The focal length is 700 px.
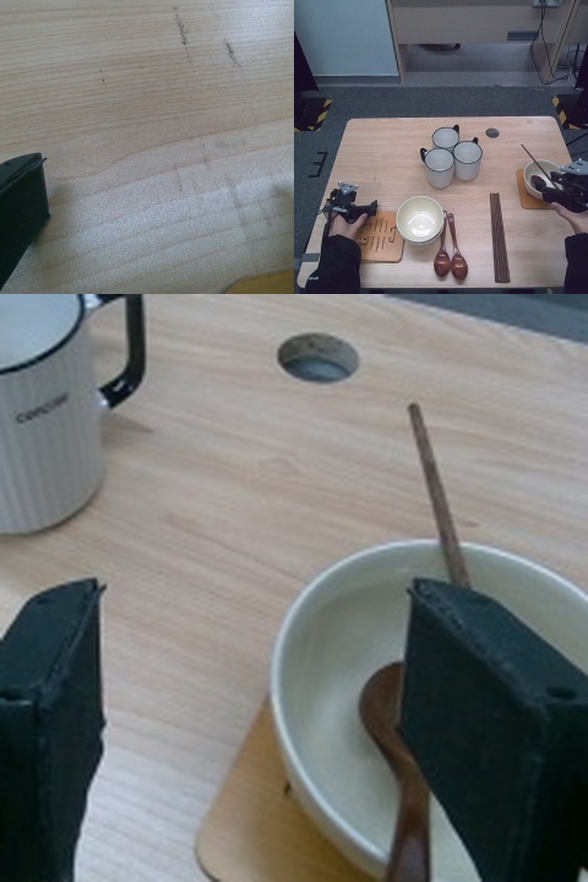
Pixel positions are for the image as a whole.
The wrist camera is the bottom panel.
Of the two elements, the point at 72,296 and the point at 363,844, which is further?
the point at 72,296

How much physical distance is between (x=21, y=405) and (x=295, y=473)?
0.152m

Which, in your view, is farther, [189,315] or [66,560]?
[189,315]

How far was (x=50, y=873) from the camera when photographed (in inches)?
2.85

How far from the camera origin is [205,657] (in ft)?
0.971

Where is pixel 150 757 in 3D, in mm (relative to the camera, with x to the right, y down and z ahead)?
(-56, 66, 266)

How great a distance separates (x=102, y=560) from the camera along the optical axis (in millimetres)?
320

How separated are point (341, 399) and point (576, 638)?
21.1 centimetres

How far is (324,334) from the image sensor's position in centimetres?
44.6

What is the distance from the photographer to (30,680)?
7.2 centimetres

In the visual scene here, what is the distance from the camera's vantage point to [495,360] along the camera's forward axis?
44.5cm

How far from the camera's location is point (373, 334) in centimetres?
45.0

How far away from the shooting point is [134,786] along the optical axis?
25.8 cm

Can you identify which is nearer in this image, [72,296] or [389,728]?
[389,728]

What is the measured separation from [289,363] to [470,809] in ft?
1.243

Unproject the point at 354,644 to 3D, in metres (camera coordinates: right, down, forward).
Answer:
(0.021, 0.021, 0.269)

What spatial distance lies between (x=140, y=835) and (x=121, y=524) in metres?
0.151
